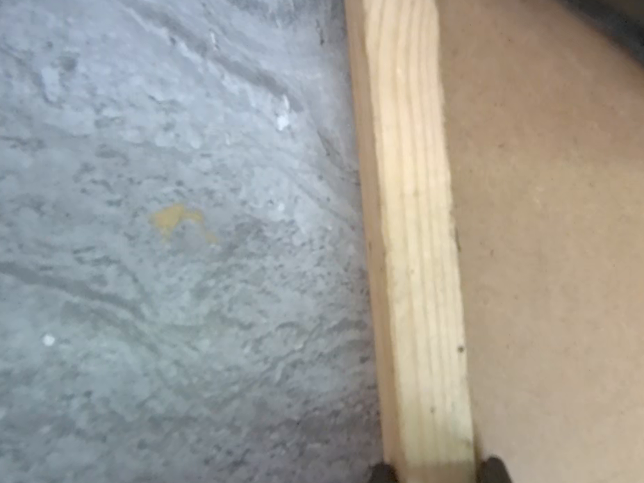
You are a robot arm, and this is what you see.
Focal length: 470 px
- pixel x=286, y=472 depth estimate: 104 millimeters
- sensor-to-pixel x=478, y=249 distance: 98 millimeters
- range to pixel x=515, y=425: 100 millimeters
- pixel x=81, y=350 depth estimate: 102 millimeters
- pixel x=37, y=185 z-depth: 101 millimeters
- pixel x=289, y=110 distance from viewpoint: 102 millimeters
